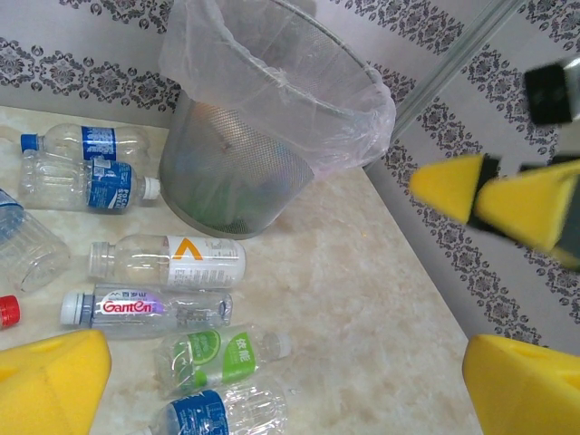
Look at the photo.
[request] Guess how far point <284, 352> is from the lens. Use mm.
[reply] Approx. 457 millimetres
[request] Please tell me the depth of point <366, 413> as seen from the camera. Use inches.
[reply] Approx. 20 inches
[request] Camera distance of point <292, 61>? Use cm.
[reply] Approx. 57 centimetres
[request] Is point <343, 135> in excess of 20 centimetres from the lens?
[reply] Yes
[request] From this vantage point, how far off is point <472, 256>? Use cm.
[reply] Approx. 75 centimetres
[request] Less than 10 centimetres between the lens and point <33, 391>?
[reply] Yes
